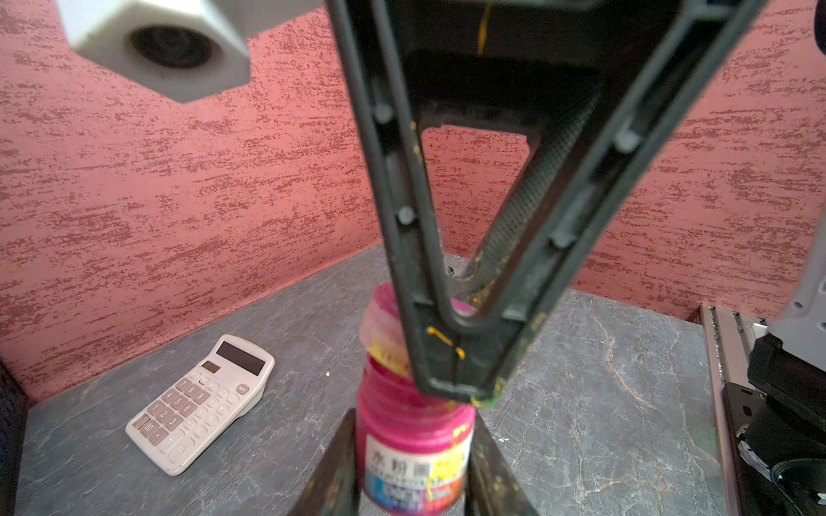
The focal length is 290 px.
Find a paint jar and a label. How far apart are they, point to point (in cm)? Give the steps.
Paint jar: at (414, 431), depth ≈ 6.4 cm
Label: at (411, 482), depth ≈ 6.5 cm
Offset across the image ≈ 1.2 cm
Depth offset = 6.5 - 6.4 = 0.1 cm
Total distance = sqrt(offset across the image^2 + depth offset^2) = sqrt(1.2^2 + 0.1^2) = 1.2 cm
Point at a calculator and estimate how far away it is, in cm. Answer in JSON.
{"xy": [182, 422], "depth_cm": 34.6}
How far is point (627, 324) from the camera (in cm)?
50.0
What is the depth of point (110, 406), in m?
0.388
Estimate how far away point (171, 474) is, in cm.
30.4
